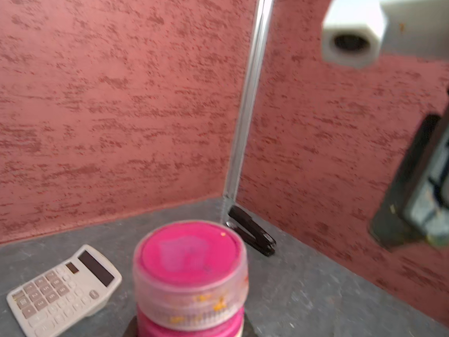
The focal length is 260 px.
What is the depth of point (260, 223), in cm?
77.6
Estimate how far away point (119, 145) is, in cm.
66.3
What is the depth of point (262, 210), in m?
0.896
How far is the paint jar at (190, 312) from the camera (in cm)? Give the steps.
Physical size ≈ 2.9 cm
Edges: (137, 317), (243, 308)
Size in pixels = sqrt((243 - 137)^2 + (317 - 308)^2) = 106 px
Distance = focal length * physical size / size in pixels = 260 * 2.9 / 106 = 7.1 cm
